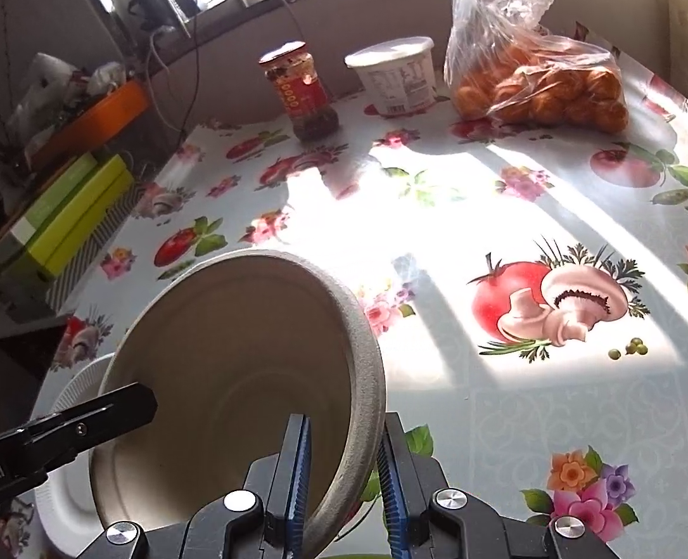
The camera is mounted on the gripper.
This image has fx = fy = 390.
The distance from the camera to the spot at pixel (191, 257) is 416 millimetres.
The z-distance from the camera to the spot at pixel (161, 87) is 709 millimetres.
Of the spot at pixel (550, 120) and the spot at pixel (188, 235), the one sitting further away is the spot at pixel (188, 235).
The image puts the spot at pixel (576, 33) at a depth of 454 millimetres.
